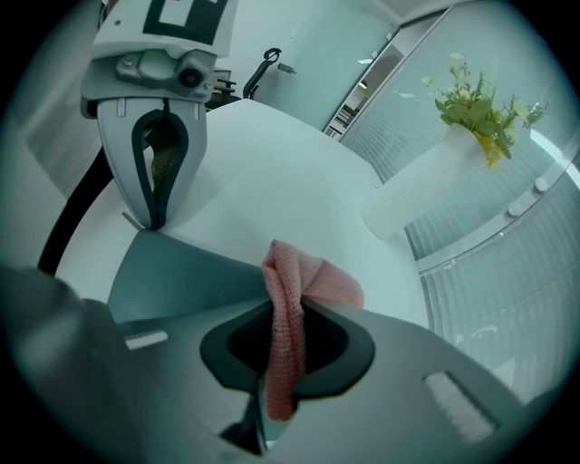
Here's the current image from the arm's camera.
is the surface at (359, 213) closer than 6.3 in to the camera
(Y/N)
N
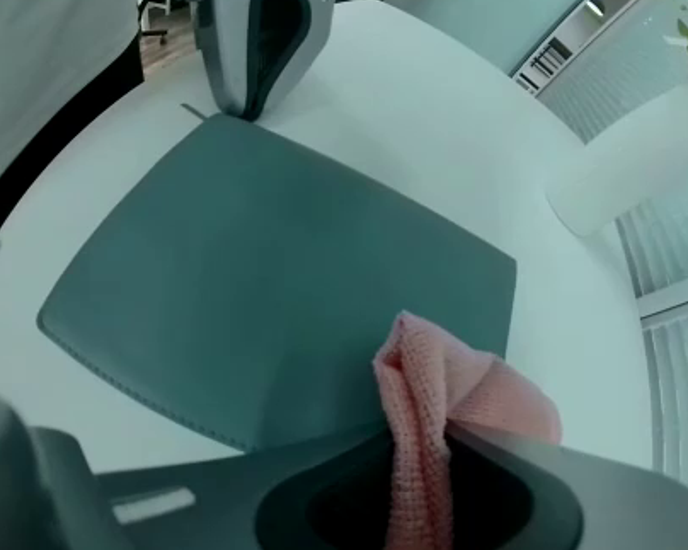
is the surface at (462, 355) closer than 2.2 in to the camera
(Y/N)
N
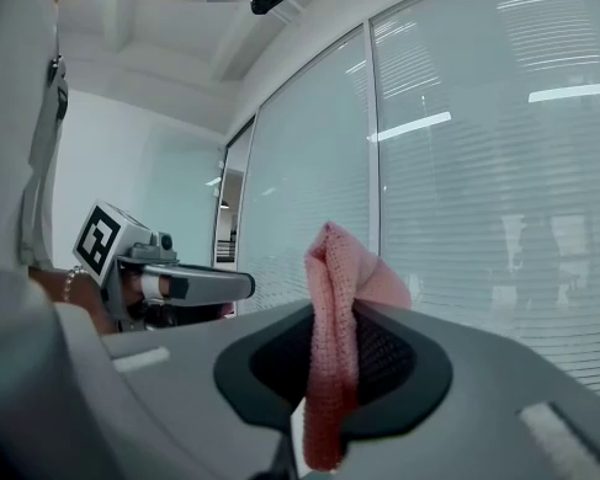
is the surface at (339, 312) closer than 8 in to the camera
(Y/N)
Y
